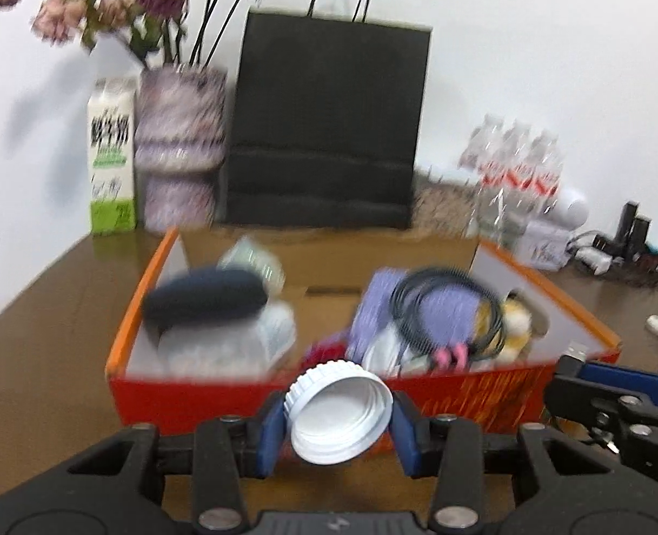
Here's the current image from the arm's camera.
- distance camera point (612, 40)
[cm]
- Roughly 57.3 centimetres from the viewpoint.
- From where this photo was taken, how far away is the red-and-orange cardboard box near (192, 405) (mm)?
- The red-and-orange cardboard box near (192, 405) sits about 173 millimetres away.
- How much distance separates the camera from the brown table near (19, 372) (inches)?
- Its depth is about 9.6 inches.
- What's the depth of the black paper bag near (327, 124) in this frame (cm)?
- Depth: 51.6 centimetres.
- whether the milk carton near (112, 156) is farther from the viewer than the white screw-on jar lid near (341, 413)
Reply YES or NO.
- YES
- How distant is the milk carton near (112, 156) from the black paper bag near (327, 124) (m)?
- It comes to 0.311 metres.
